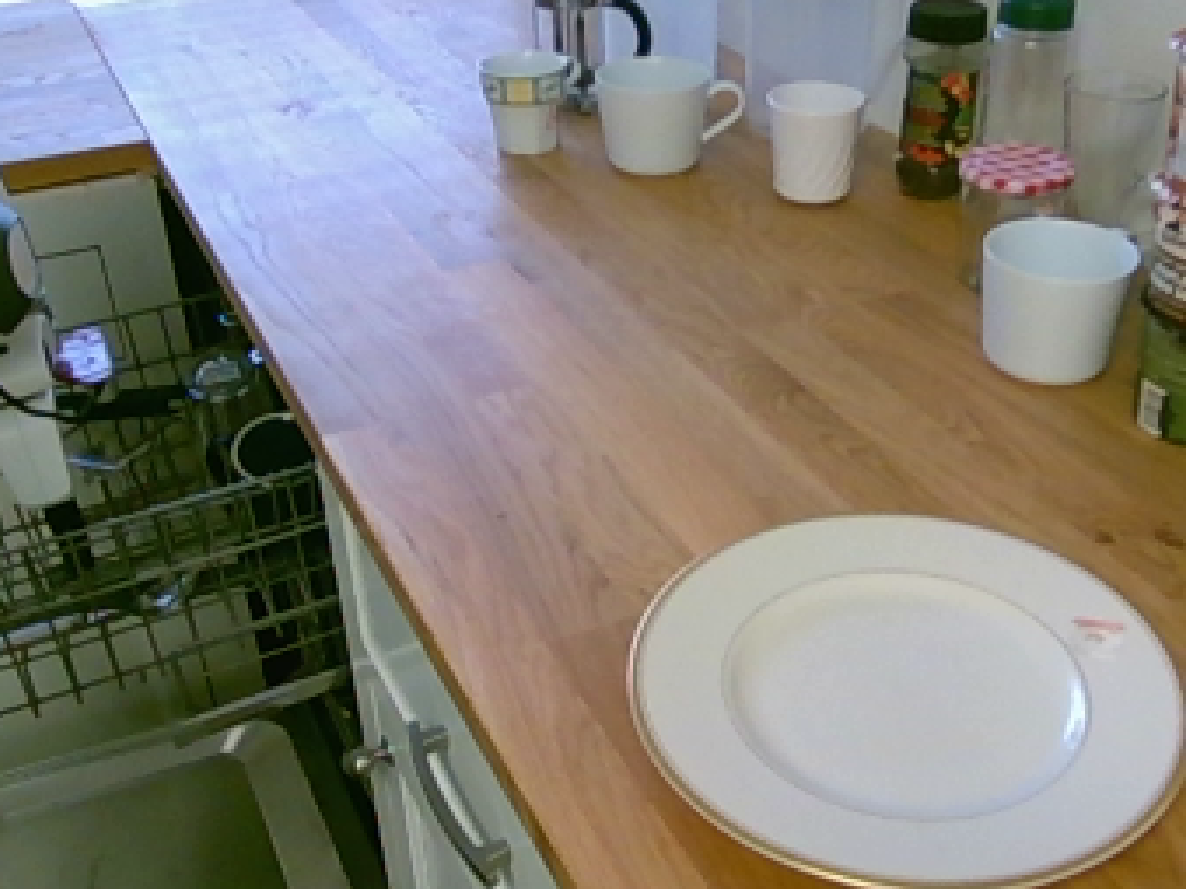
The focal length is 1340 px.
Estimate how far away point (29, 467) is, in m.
0.937
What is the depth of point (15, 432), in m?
0.927
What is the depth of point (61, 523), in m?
1.035
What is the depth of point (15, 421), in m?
0.927
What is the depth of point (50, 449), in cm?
93.9
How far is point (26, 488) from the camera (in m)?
0.941
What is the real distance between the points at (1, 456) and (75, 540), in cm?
13.9
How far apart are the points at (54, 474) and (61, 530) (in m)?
0.110
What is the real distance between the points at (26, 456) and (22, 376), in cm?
5.6
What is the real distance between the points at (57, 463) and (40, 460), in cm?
1.2
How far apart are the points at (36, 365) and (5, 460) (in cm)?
6.9
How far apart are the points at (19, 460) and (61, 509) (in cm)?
10.4
